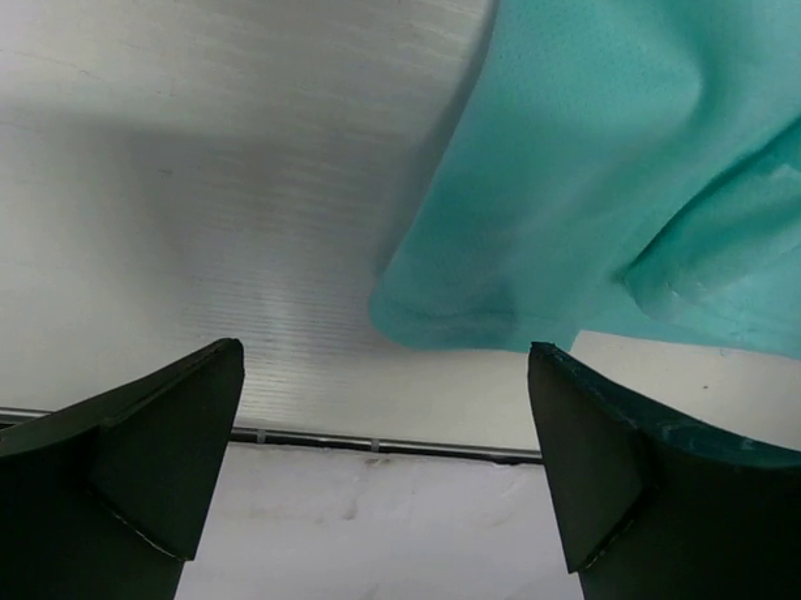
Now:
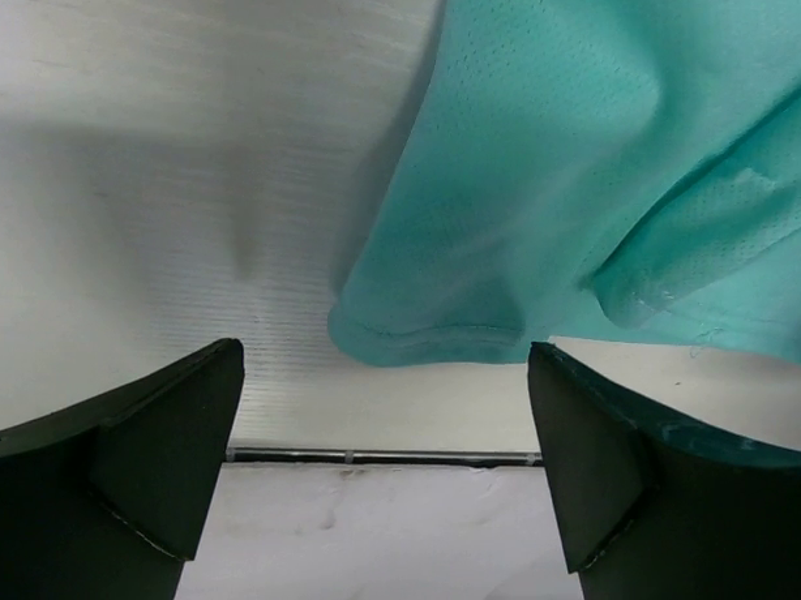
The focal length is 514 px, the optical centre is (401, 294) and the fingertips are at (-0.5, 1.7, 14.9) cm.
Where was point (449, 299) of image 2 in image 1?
[486, 286]
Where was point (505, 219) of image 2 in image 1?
[541, 209]
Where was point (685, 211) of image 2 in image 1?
[721, 206]
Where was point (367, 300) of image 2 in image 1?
[407, 284]
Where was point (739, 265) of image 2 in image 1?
[773, 259]
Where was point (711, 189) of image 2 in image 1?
[748, 184]
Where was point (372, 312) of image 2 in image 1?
[411, 296]
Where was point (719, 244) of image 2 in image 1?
[754, 238]
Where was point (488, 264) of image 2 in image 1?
[524, 252]
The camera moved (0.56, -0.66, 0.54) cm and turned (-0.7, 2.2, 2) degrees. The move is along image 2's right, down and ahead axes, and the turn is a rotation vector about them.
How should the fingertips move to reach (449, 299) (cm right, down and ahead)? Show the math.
In image 1: (486, 286)
Lens distortion: small
Corrected for the turn = (486, 286) rotated by (0.7, -2.2, -2) degrees = (465, 277)
Shift in y = 277 - 299 = -22 px
Pixels from centre = 277 - 294 = -17 px
Depth = (focal length * move down - pixels from centre * move ahead) / shift = (514 * (-0.66) - (-17) * 0.54) / (-22) = (-339.24 - (-9.18)) / (-22) = -330.06 / (-22) = 15.0 cm
Right of the camera = (x - centre x) * depth / focal length = (449 - 401) * 15.0 / 514 = 1.4 cm
Down from the camera = (y - centre y) * depth / focal length = (299 - 294) * 15.0 / 514 = 0.1 cm
Offset = (right, down, depth) - fingertips = (1.4, 0.1, 15.0) - (-0.5, 1.7, 14.9) = (1.9, -1.6, 0.1) cm
Would the fingertips close on that exact spot? maybe
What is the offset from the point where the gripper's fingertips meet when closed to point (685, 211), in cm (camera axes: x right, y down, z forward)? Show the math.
In image 1: (721, 206)
Lens distortion: small
Corrected for the turn = (721, 206) rotated by (0.7, -2.2, -2) degrees = (692, 191)
Shift in y = 191 - 211 = -20 px
Pixels from centre = 191 - 294 = -103 px
Depth = (focal length * move down - pixels from centre * move ahead) / shift = (514 * (-0.66) - (-103) * 0.54) / (-20) = (-339.24 - (-55.62)) / (-20) = -283.62 / (-20) = 14.2 cm
Right of the camera ≈ 8.0 cm
Down from the camera ≈ -2.3 cm
Offset = (right, down, depth) - fingertips = (8.0, -2.3, 14.2) - (-0.5, 1.7, 14.9) = (8.5, -4.0, -0.7) cm
Would the fingertips close on that exact spot? no
